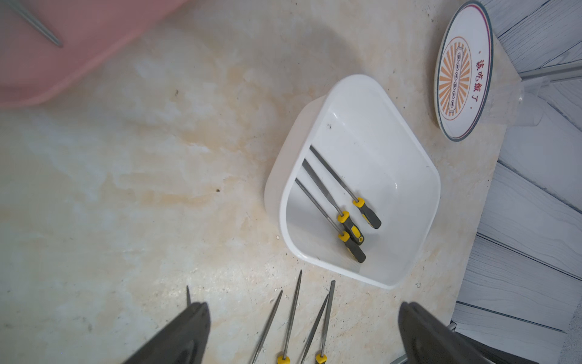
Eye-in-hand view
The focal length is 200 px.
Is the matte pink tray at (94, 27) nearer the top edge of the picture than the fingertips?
Yes.
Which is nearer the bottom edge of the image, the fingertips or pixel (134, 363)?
Pixel (134, 363).
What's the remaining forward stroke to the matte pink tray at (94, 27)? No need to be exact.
9 centimeters.
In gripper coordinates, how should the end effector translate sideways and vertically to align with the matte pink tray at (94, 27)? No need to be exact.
Left: 13 centimeters; up: 12 centimeters.
